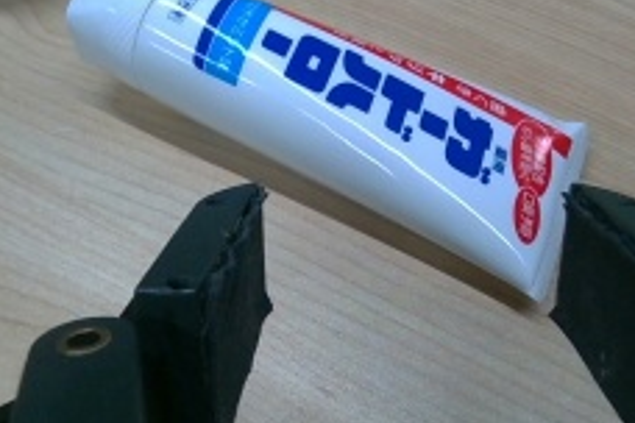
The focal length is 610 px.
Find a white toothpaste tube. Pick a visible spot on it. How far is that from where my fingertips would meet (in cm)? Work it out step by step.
Where the fingertips would meet: at (408, 224), depth ≈ 11.2 cm
White toothpaste tube: at (447, 154), depth ≈ 16.0 cm
Ahead = object depth - fingertip depth = 16.0 - 11.2 = 4.8 cm
Right of the fingertips ≈ 1.4 cm
Down from the fingertips ≈ -1.6 cm
Straight-line distance = √(ahead² + right² + down²) = √(4.8² + 1.4² + (-1.6)²) = 5.2 cm
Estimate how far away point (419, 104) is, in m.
0.165
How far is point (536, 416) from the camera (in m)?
0.145
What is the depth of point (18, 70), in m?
0.205
